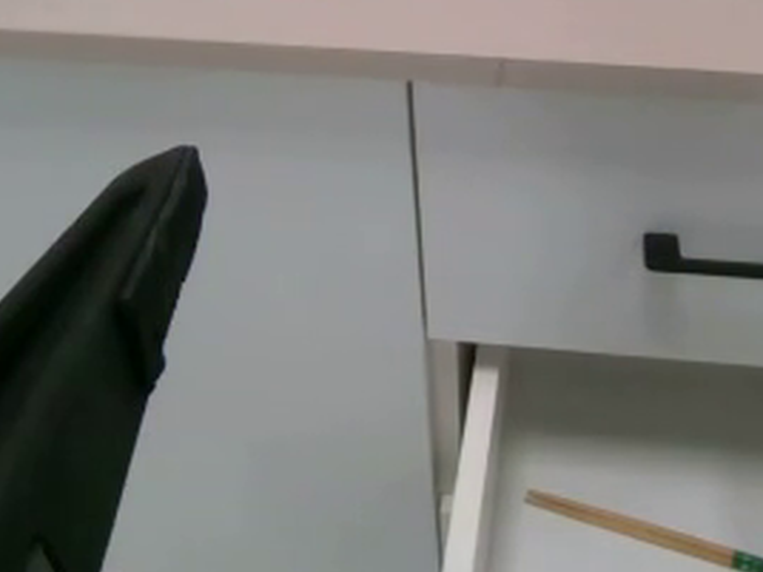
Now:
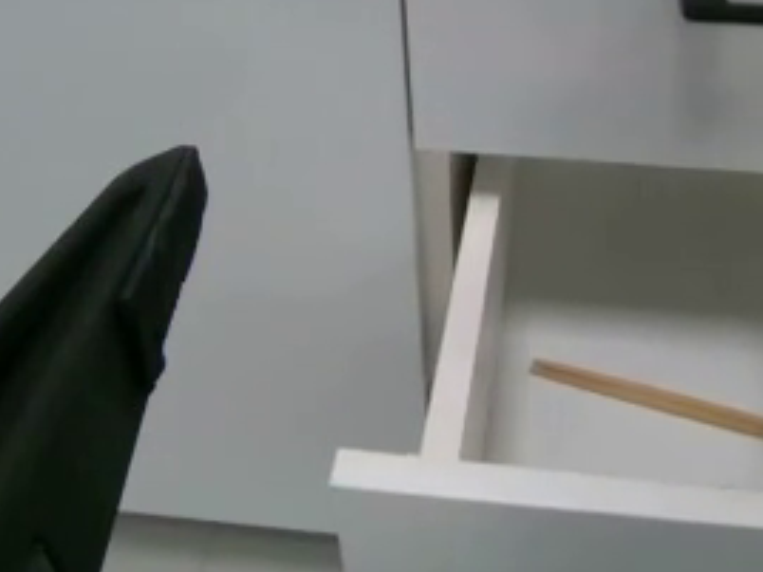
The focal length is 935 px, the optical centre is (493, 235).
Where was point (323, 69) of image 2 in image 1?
[353, 285]
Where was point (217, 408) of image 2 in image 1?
[256, 519]
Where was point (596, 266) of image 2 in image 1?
[582, 399]
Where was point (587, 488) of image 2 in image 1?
out of view
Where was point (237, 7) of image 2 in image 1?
[284, 241]
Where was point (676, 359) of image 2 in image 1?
[648, 489]
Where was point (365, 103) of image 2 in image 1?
[388, 309]
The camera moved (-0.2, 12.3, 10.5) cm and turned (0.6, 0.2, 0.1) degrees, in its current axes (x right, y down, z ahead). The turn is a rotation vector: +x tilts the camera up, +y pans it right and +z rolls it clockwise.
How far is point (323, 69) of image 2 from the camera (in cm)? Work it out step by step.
Match in image 1: (353, 285)
Lens distortion: small
Corrected for the turn = (353, 285) rotated by (-0.6, -0.2, -0.1) degrees = (350, 295)
Parallax in y = 295 - 69 = 226 px
Pixels from centre = 295 - 235 = 60 px
Depth = (focal length × move down - pixels from centre × move ahead) / parallax = (935 × 12.3 - 60 × 10.5) / 226 = (11500.5 - 630) / 226 = 10870.5 / 226 = 48.1 cm
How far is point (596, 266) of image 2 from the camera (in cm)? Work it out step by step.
Match in image 1: (582, 399)
Lens distortion: small
Corrected for the turn = (582, 399) rotated by (-0.6, -0.2, -0.1) degrees = (579, 409)
Parallax in y = 409 - 266 = 143 px
Pixels from centre = 409 - 235 = 174 px
Depth = (focal length × move down - pixels from centre × move ahead) / parallax = (935 × 12.3 - 174 × 10.5) / 143 = (11500.5 - 1827) / 143 = 9673.5 / 143 = 67.6 cm
